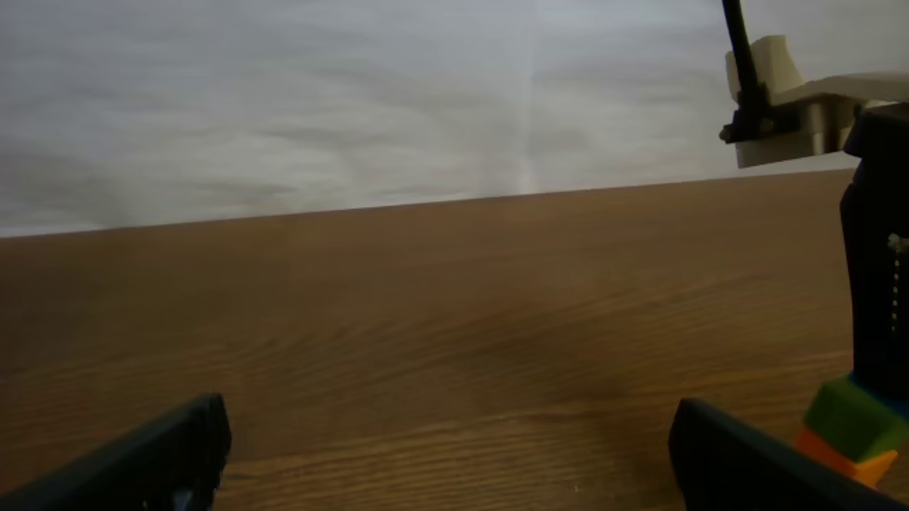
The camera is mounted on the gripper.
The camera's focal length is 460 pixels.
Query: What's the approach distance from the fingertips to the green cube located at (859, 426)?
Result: 0.095 m
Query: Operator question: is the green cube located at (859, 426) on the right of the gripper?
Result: yes
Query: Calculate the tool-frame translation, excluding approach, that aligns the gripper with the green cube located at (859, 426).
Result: right 0.186 m, down 0.090 m
